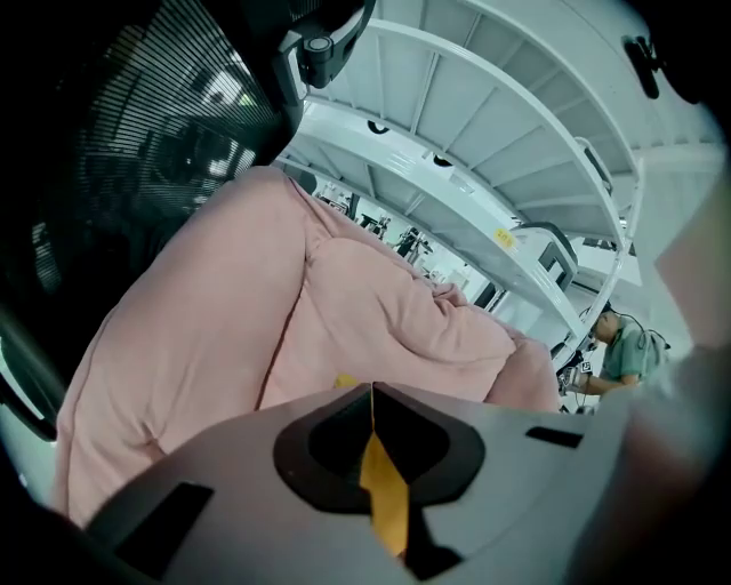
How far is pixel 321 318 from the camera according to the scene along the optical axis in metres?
0.179

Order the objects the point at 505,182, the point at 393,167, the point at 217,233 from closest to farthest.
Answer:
1. the point at 217,233
2. the point at 393,167
3. the point at 505,182

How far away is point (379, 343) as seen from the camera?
18.6cm

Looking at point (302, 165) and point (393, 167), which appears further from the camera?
point (302, 165)

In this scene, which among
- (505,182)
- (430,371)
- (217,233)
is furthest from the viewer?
(505,182)

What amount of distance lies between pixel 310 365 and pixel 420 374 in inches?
5.20

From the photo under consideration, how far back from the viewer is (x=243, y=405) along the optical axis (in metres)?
0.131

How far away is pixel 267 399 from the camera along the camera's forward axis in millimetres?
166

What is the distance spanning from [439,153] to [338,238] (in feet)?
3.163

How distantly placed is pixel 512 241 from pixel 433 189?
22.8 centimetres

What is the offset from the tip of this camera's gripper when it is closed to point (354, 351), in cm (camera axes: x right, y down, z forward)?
(-2.3, 0.8, 7.1)

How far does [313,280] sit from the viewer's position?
181 mm

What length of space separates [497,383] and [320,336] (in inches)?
12.61

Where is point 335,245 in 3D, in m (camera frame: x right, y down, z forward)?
(-0.039, -0.058, 0.196)

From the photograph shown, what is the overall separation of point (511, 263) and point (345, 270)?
0.444 meters

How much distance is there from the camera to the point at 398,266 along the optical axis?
220mm

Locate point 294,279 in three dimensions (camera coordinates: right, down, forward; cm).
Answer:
(-7.8, -1.6, 17.1)

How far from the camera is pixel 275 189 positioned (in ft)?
0.518

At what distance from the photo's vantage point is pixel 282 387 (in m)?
0.176

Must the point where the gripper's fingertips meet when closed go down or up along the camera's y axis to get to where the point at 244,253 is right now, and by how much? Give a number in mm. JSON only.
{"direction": "up", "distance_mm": 89}

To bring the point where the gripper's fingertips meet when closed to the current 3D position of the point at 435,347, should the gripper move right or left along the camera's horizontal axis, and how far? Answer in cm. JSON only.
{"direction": "right", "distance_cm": 7.3}

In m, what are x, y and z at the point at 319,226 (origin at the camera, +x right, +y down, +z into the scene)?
(-0.061, -0.083, 0.199)

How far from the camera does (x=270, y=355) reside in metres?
0.164

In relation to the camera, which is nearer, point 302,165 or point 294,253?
point 294,253

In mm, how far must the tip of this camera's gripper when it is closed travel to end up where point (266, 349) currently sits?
120

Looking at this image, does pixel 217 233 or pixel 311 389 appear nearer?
pixel 217 233
